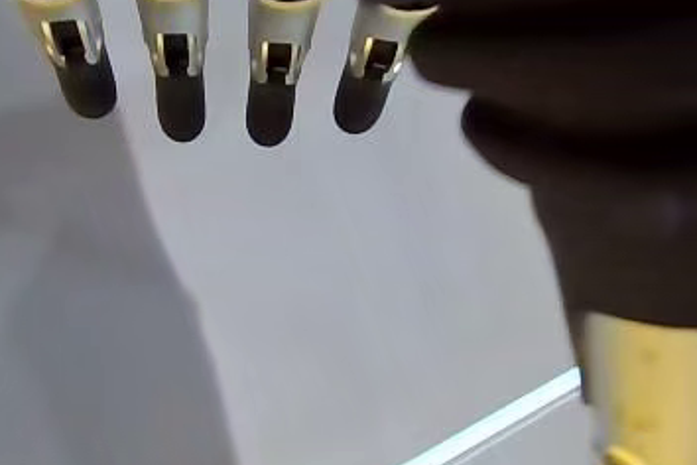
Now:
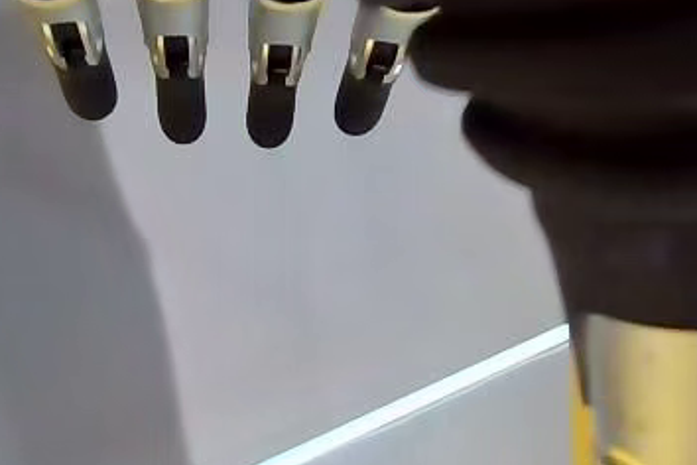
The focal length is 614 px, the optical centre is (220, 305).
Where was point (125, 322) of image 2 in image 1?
[178, 378]
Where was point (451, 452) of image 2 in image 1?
out of view
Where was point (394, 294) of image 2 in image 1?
[444, 326]
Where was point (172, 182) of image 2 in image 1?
[213, 239]
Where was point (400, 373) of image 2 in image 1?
[459, 405]
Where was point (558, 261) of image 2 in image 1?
on the gripper
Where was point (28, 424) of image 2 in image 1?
out of view
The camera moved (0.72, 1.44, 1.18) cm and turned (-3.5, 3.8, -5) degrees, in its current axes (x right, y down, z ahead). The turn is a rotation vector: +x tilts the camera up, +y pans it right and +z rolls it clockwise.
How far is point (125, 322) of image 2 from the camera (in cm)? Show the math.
Match in image 1: (178, 378)
Lens distortion: small
With the camera's turn undone = (178, 378) rotated by (3.5, -3.8, 5) degrees = (133, 335)
Parallax in y = 335 - 322 = 13 px
Pixels from centre = 335 - 305 = 30 px
Depth = (focal length * move down - pixels from centre * move ahead) / parallax = (614 * 1.44 - 30 * 1.18) / 13 = (884.16 - 35.4) / 13 = 848.76 / 13 = 65.3 cm
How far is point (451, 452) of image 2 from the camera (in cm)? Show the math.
Match in image 1: out of view, so can't triangulate
Depth ≈ 84.5 cm
